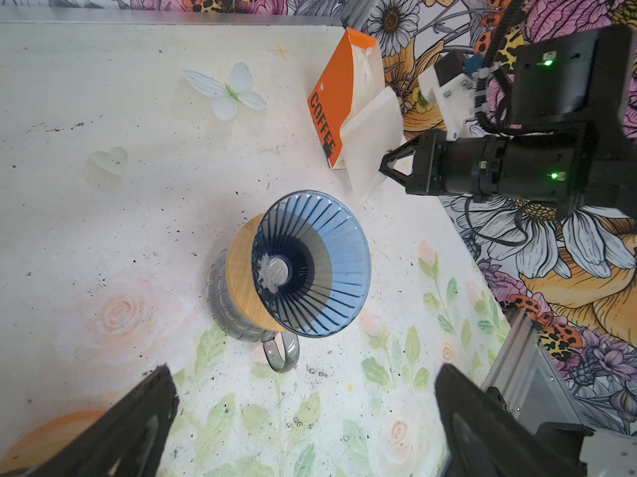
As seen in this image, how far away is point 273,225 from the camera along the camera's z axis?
205mm

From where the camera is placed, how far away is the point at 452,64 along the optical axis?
0.293 meters

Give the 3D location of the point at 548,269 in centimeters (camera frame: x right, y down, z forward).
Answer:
(45.8, 5.7, 56.1)

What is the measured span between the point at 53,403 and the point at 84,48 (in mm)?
355

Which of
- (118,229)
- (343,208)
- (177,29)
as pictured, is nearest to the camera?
(343,208)

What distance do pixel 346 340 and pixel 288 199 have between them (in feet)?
0.819

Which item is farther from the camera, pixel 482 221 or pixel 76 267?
pixel 482 221

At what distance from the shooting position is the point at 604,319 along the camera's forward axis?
53.0 cm

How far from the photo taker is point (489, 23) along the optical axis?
47.0 centimetres

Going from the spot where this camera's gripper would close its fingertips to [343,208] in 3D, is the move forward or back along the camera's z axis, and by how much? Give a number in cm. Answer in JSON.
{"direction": "forward", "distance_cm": 11.5}

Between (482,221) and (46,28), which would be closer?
(46,28)

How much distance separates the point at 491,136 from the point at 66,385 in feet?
1.462

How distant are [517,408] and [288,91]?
0.671 m

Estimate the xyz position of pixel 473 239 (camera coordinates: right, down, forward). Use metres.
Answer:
(0.357, 0.000, 0.642)

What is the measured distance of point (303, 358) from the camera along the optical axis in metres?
0.336

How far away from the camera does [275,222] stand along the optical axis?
0.203 metres

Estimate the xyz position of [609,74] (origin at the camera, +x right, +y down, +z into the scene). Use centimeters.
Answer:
(20.4, -10.8, 19.5)

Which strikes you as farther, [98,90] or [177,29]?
[177,29]

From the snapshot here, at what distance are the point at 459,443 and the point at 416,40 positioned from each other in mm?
670

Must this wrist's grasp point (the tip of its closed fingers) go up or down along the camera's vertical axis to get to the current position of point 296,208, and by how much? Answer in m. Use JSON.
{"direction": "up", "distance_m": 0.070}

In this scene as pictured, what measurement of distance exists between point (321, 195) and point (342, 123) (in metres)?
0.231

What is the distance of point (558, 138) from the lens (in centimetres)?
22.9

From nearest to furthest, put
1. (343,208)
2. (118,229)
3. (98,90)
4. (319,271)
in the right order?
(343,208) → (319,271) → (118,229) → (98,90)

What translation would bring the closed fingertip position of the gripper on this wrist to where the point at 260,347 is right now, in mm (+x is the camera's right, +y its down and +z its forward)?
(-63, 70, 217)

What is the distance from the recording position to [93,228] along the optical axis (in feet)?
0.857

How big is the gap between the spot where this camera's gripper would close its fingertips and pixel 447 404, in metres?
0.048

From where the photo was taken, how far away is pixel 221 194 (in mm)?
339
